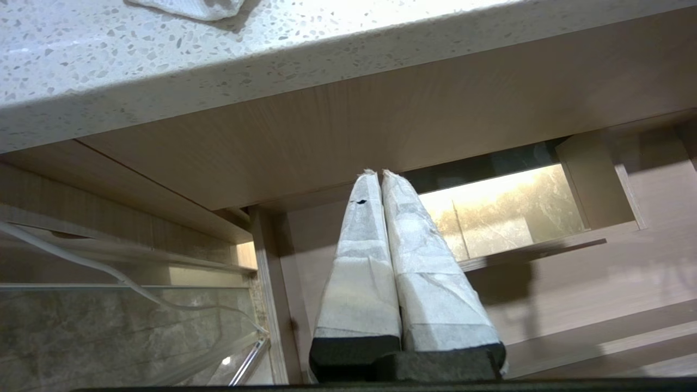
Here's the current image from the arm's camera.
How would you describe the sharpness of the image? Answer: Somewhat soft and slightly grainy.
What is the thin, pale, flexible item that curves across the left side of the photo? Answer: It appears to be a white cable or thin hose.
farther from camera: the drawer at (625, 262) or the surface at (644, 24)? Answer: The drawer at (625, 262).
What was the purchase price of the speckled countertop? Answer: The price of the countertop cannot be determined from the photo.
